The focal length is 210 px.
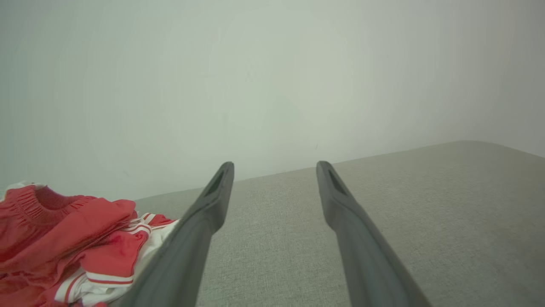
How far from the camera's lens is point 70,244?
8.78 inches

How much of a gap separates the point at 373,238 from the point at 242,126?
1.939 ft

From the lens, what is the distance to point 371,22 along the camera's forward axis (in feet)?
1.90

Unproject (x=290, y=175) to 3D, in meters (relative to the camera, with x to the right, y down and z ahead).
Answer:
(0.039, 0.026, 0.492)

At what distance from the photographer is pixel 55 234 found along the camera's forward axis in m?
0.22

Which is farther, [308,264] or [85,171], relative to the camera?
[85,171]

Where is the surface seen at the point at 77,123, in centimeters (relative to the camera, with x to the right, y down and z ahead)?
(-55.8, -11.7, 56.2)

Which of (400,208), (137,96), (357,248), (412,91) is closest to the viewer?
(357,248)

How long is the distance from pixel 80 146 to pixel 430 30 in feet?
3.62

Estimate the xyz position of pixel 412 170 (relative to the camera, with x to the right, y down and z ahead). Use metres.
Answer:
(0.294, 0.013, 0.438)

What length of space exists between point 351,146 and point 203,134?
0.48 metres

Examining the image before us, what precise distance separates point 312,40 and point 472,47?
542 mm

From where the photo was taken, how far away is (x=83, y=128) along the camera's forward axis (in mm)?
570

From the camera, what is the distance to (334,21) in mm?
566

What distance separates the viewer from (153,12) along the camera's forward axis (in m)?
0.50

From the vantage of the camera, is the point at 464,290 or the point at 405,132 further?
the point at 405,132

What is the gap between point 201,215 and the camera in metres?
0.07

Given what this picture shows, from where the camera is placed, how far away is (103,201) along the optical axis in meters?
0.27

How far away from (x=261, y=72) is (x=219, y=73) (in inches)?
4.58

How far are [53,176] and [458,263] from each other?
0.97m

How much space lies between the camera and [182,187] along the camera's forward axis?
66.8 cm

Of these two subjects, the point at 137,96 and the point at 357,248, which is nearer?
the point at 357,248

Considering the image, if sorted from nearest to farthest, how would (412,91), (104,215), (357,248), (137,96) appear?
(357,248) → (104,215) → (137,96) → (412,91)
